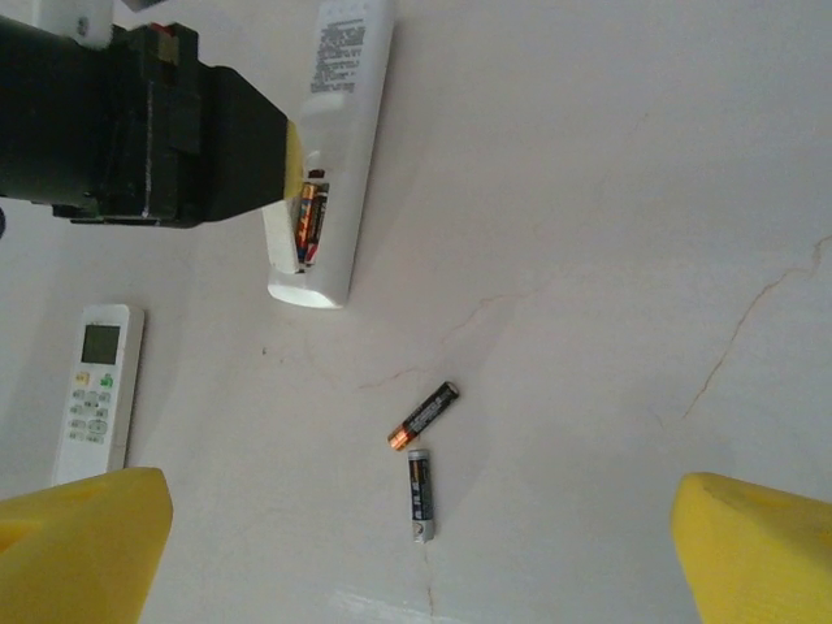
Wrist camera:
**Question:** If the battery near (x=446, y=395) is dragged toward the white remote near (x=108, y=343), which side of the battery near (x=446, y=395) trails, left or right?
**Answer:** right

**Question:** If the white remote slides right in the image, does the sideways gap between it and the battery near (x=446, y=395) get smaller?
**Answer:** yes

